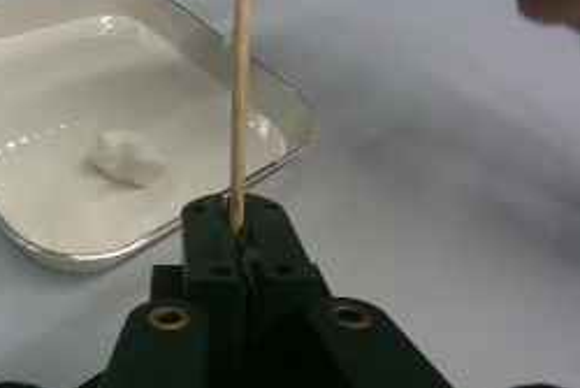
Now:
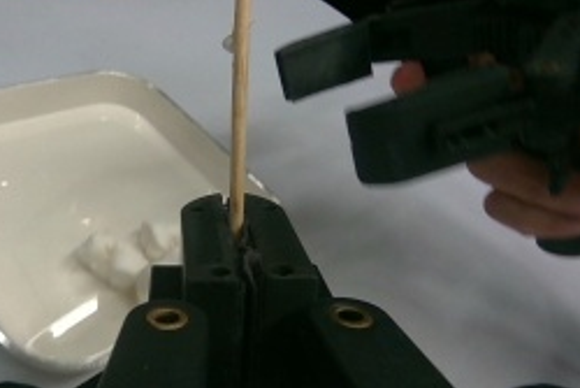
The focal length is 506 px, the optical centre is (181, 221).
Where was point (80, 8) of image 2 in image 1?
out of view
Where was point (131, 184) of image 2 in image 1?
[140, 90]
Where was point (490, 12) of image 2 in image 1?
moved
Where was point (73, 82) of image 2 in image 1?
out of view
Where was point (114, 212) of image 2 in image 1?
[125, 117]
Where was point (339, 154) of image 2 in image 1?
[360, 51]
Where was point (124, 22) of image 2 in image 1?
out of view
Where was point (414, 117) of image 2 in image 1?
moved
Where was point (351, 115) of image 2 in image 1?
moved
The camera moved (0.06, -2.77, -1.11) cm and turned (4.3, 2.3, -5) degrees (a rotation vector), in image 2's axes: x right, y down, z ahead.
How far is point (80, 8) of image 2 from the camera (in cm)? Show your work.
Same point in image 1: out of view, so can't triangulate
Depth ~ 37.3 cm
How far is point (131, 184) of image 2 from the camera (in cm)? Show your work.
Same point in image 1: (140, 90)
Lens distortion: small
Without the rotation = (140, 90) rotated by (-4.3, -2.3, 5) degrees = (130, 125)
Parallax in y = 125 - 184 = -59 px
Pixels from centre = 125 - 221 = -96 px
Depth = (focal length * move down - pixels from centre * move ahead) / parallax = (506 * (-2.77) - (-96) * (-1.11)) / (-59) = (-1401.62 - 106.56) / (-59) = -1508.18 / (-59) = 25.6 cm
